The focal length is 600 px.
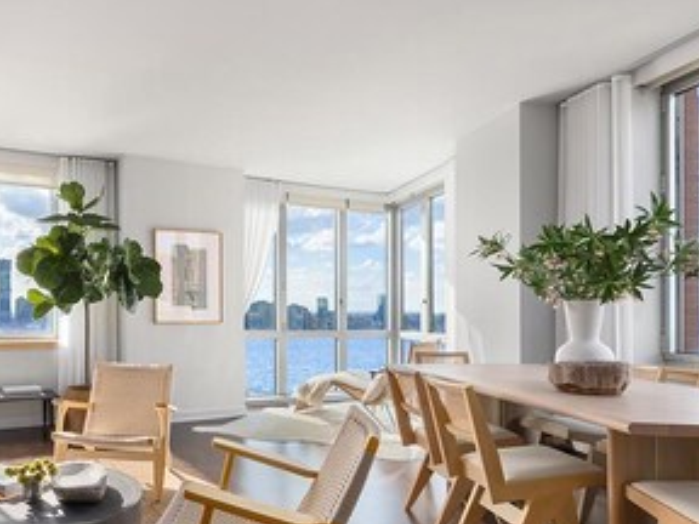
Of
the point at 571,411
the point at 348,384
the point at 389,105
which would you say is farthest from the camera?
the point at 348,384

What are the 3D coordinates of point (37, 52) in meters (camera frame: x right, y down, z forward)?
(-1.79, -1.21, 3.25)

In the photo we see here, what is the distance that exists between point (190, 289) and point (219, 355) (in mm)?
757

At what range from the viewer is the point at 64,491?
1.97m

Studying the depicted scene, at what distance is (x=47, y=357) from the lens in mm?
5190

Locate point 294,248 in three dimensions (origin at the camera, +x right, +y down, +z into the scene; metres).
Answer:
(-0.72, -0.13, 7.21)

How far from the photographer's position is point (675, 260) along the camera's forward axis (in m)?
2.87

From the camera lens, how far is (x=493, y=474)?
2457 mm

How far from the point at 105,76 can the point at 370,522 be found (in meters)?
3.07

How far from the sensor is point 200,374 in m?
5.91

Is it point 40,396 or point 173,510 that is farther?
point 40,396

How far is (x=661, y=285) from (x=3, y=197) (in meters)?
5.21

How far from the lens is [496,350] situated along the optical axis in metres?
5.13

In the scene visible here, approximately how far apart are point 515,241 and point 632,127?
100cm

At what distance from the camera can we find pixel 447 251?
6.19m

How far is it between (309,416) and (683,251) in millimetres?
3584

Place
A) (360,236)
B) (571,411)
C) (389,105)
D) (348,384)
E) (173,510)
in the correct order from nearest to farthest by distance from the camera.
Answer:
(173,510), (571,411), (389,105), (348,384), (360,236)

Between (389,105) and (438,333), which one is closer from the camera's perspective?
(389,105)

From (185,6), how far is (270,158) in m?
3.11

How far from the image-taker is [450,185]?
621 centimetres

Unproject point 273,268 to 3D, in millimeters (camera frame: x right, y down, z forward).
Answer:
(-946, 87, 7003)

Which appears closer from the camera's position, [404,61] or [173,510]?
[173,510]

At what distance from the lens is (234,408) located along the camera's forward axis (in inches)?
240
